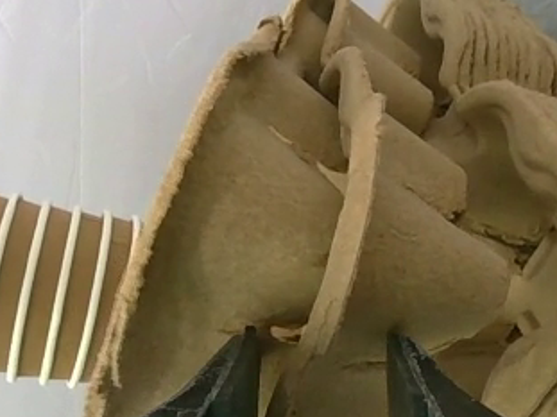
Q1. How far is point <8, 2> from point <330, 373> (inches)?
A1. The distance is about 16.2 inches.

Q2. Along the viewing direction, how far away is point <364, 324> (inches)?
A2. 5.3 inches or so.

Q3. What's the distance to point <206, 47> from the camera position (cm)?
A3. Somewhere near 49.6 centimeters.

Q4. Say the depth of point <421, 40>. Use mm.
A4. Somewhere near 272 millimeters.

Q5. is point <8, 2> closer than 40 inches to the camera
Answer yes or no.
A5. yes

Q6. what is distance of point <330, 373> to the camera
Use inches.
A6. About 5.3 inches.

